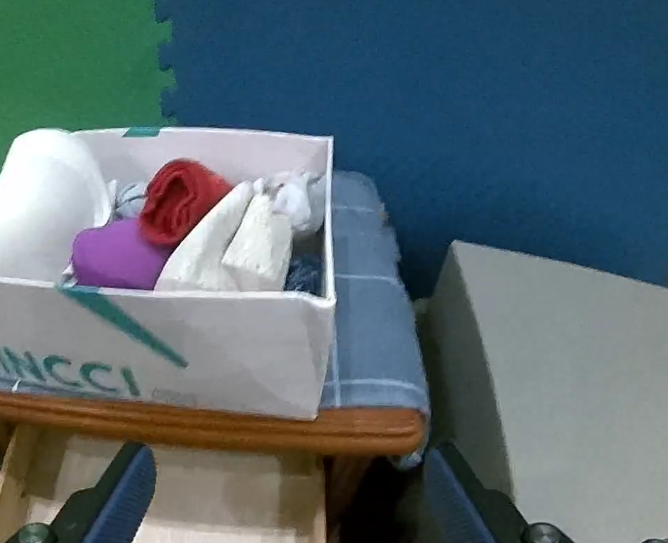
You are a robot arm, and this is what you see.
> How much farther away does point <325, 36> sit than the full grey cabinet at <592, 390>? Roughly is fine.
around 120 millimeters
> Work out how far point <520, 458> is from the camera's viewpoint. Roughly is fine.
around 327 millimeters
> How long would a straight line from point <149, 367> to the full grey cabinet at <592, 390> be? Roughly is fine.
around 433 millimeters
